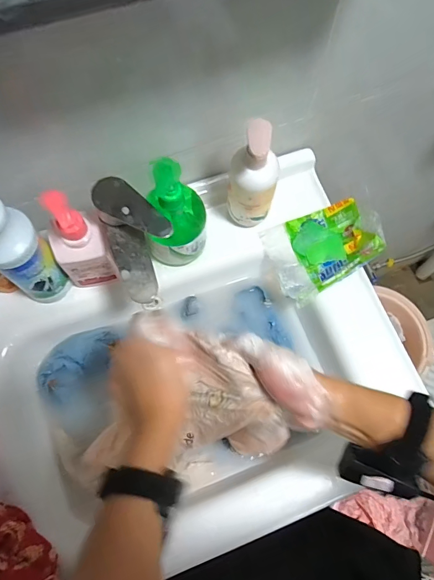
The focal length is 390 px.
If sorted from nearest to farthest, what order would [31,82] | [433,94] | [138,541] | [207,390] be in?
[138,541] → [207,390] → [31,82] → [433,94]

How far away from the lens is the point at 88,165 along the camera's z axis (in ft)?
1.801

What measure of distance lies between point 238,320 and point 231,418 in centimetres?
24.5

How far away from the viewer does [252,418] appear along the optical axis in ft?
1.127

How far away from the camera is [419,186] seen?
43.51 inches

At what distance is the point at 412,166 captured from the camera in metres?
1.091

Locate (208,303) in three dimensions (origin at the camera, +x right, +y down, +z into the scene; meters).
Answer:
(-0.012, 0.025, 0.599)

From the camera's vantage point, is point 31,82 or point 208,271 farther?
point 208,271

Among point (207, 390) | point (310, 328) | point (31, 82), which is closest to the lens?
point (207, 390)

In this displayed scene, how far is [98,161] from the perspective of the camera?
554 mm

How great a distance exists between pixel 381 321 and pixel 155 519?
39.7 centimetres

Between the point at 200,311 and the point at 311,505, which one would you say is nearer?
the point at 311,505

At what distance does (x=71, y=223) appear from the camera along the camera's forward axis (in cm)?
45.3

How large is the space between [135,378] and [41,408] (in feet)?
0.835

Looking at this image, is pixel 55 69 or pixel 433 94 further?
pixel 433 94

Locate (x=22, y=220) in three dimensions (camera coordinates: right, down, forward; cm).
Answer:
(-20.8, -7.0, 43.8)

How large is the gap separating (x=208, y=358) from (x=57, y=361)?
0.305 metres

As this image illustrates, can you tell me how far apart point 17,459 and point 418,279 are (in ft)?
4.753

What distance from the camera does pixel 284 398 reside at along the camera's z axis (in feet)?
1.031

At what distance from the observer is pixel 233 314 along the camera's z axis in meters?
0.595

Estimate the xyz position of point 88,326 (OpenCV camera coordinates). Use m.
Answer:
(-0.181, 0.055, 0.549)

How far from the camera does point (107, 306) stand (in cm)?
54.7

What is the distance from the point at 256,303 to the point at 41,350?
1.036 feet
